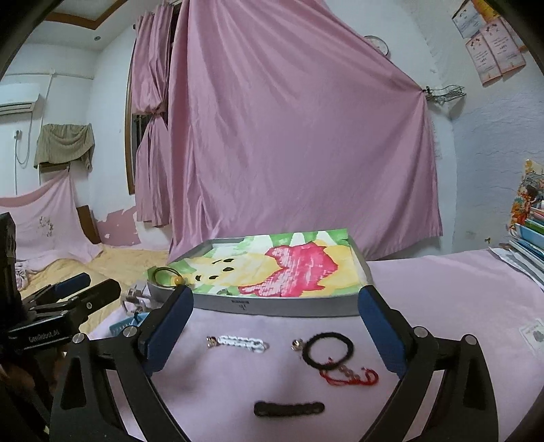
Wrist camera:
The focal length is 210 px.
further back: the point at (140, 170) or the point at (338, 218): the point at (140, 170)
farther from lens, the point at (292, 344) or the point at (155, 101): the point at (155, 101)
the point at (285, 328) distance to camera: 23.4 cm
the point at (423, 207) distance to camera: 96.0 cm
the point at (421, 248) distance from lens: 110.8 cm
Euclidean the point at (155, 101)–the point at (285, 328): 176.0 cm
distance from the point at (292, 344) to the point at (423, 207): 115.6 cm
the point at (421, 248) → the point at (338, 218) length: 65.2 cm
